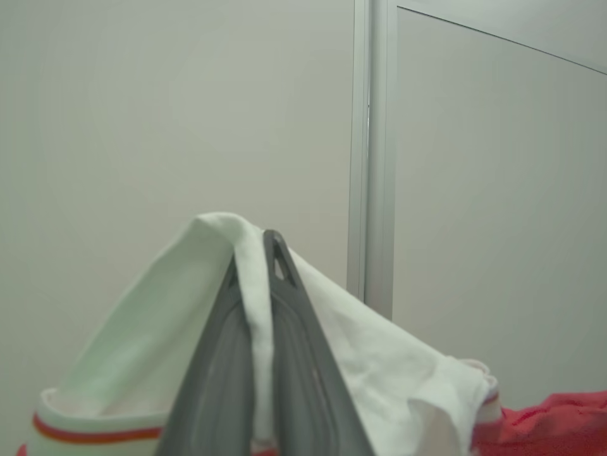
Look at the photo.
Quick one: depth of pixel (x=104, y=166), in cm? 34.8
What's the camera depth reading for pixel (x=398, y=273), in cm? 47.9
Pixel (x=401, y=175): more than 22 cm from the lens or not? Yes
